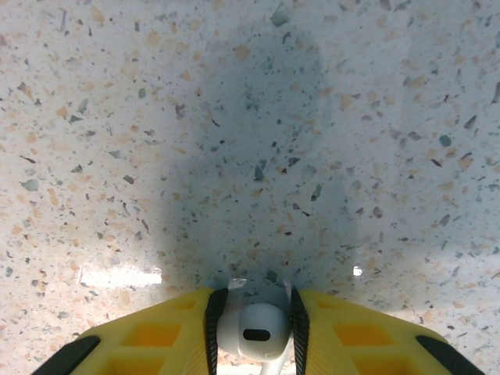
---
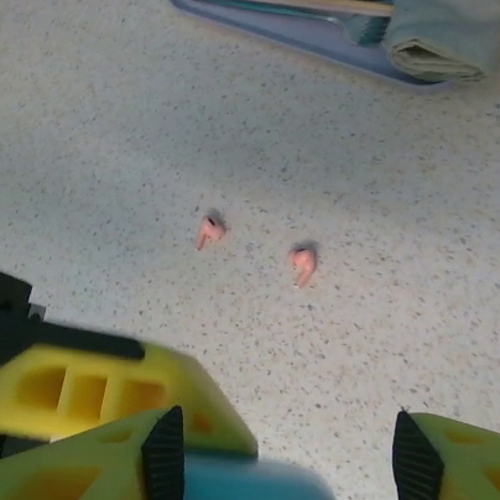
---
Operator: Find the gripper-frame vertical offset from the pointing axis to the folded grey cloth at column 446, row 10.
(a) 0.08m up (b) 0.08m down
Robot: a
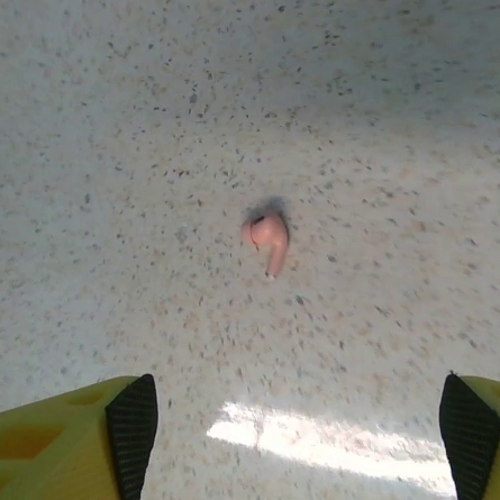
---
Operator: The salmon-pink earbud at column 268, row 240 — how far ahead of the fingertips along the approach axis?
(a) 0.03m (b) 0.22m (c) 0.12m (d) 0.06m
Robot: c
